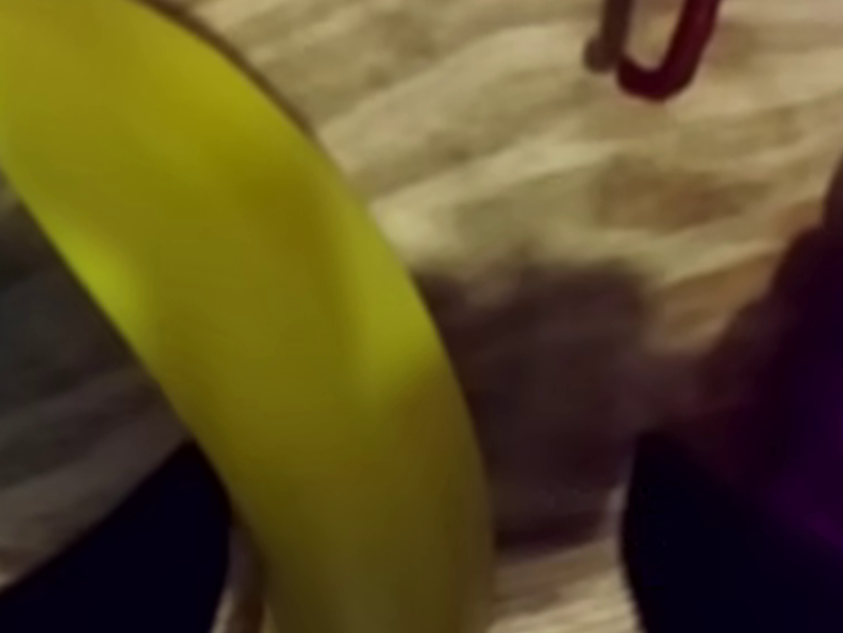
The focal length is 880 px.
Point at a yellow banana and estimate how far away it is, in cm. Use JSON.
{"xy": [210, 226], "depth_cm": 8.8}
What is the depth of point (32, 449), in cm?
13.4
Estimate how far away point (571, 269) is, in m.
0.13
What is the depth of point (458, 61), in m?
0.12
